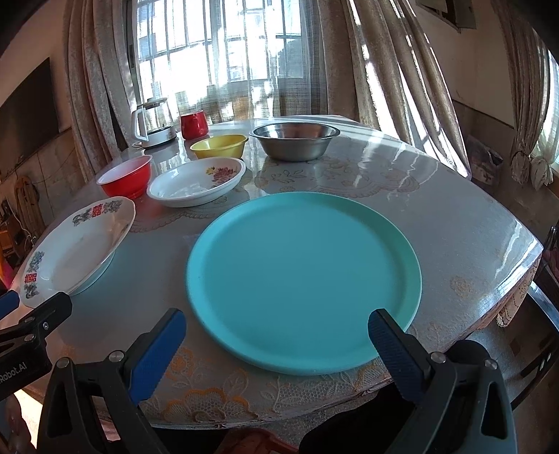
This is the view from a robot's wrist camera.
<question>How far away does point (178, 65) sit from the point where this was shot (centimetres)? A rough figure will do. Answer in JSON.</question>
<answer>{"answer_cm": 86}</answer>
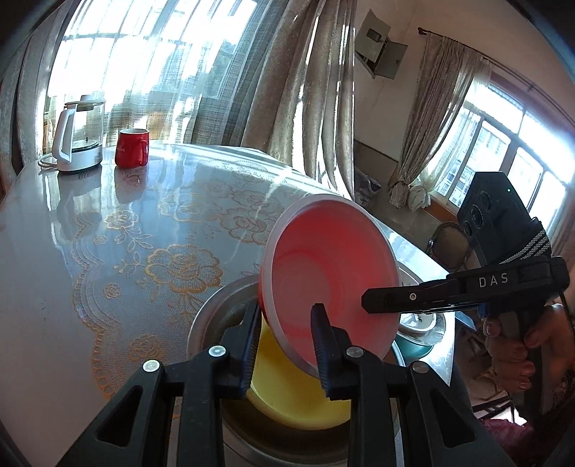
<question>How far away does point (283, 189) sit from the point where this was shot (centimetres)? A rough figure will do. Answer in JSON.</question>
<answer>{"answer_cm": 58}</answer>
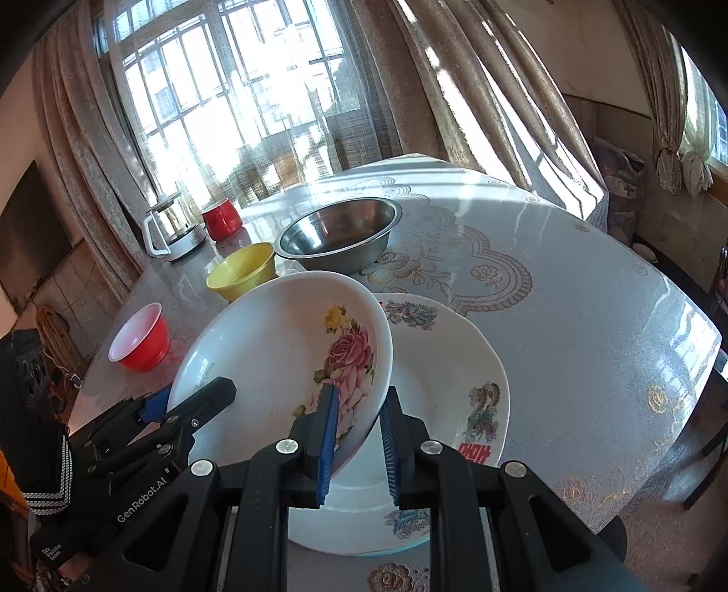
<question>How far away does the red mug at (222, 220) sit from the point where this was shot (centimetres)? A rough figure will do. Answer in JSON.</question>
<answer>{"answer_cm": 57}</answer>
